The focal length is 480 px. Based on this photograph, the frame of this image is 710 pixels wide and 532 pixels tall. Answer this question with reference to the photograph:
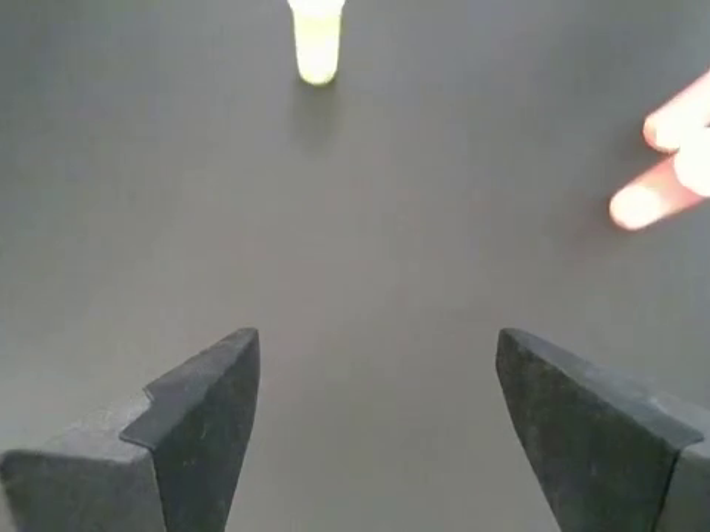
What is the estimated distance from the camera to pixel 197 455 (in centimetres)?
6.9

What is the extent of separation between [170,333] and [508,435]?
0.174m

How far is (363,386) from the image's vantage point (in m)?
0.237

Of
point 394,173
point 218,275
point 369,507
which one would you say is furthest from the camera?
point 394,173

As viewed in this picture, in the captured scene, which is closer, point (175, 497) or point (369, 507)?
point (175, 497)

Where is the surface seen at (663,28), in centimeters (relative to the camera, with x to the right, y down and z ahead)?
(19.1, -14.7, 30.6)

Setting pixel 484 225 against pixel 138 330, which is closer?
pixel 138 330

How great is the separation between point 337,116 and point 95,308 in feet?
0.545

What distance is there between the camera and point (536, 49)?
0.966 ft

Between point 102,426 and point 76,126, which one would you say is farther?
point 76,126

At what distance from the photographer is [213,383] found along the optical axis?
7.5 centimetres

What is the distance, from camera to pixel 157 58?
0.272 meters

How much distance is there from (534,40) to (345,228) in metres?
0.168

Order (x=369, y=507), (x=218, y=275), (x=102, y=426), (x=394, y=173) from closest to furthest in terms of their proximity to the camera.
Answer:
(x=102, y=426) → (x=369, y=507) → (x=218, y=275) → (x=394, y=173)

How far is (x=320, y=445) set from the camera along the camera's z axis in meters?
0.228

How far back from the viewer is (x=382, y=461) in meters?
0.229

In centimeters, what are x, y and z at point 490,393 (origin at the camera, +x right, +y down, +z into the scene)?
(6.7, 6.4, 24.1)

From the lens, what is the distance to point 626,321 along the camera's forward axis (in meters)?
0.257

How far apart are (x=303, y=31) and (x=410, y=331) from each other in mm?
156

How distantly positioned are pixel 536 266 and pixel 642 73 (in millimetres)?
145

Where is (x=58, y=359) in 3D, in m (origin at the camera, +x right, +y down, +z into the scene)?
(-0.146, 0.046, 0.227)

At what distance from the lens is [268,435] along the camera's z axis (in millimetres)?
227

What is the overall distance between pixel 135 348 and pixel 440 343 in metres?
0.153
